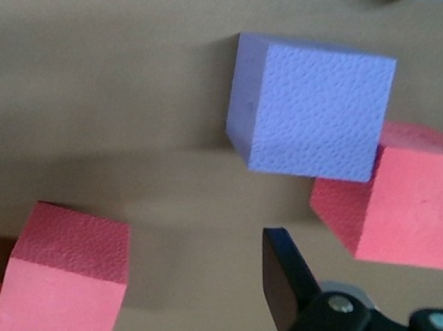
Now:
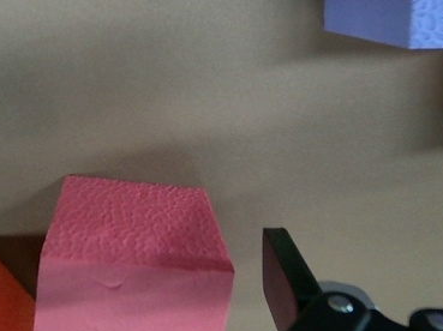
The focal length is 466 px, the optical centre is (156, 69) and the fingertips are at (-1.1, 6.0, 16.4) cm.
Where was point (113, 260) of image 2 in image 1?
[53, 266]
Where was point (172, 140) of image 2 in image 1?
[111, 187]
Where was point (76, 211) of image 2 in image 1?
[37, 229]
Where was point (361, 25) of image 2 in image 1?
[237, 142]
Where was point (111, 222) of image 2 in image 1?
[58, 240]
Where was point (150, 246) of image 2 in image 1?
[79, 260]
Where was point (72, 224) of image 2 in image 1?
[33, 238]
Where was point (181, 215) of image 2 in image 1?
[106, 242]
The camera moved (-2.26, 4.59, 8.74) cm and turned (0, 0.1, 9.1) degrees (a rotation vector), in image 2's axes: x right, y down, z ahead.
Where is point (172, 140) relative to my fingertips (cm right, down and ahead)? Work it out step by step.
Match in image 1: (111, 187)
Lens distortion: small
Corrected for the turn = (111, 187) rotated by (0, -0.1, -9.1) degrees = (129, 193)
Parallax in y = 193 - 140 = 53 px
Pixels from centre = 193 - 69 = 124 px
Depth = (focal length × move down - pixels from centre × move ahead) / parallax = (466 × 4.59 - 124 × 8.74) / 53 = (2138.94 - 1083.76) / 53 = 1055.18 / 53 = 19.9 cm
Right of the camera = (x - centre x) × depth / focal length = (172 - 156) × 19.9 / 466 = 0.7 cm
Down from the camera = (y - centre y) × depth / focal length = (140 - 69) × 19.9 / 466 = 3.0 cm
From the fingertips = (right, down, depth) - fingertips = (0.7, 3.0, 19.9) - (-1.1, 6.0, 16.4) = (1.8, -3.0, 3.5) cm
If I closed now, would that point be between the fingertips? no
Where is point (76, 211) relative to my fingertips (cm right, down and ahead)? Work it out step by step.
Match in image 1: (37, 229)
Lens distortion: small
Corrected for the turn = (37, 229) rotated by (0, -0.1, -9.1) degrees = (63, 246)
Parallax in y = 246 - 211 = 35 px
Pixels from centre = 246 - 69 = 177 px
Depth = (focal length × move down - pixels from centre × move ahead) / parallax = (466 × 4.59 - 177 × 8.74) / 35 = (2138.94 - 1546.98) / 35 = 591.96 / 35 = 16.9 cm
Right of the camera = (x - centre x) × depth / focal length = (76 - 156) × 16.9 / 466 = -2.9 cm
Down from the camera = (y - centre y) × depth / focal length = (211 - 69) × 16.9 / 466 = 5.1 cm
From the fingertips = (right, down, depth) - fingertips = (-2.9, 5.1, 16.9) - (-1.1, 6.0, 16.4) = (-1.8, -0.9, 0.5) cm
If I closed now, would that point be between the fingertips? maybe
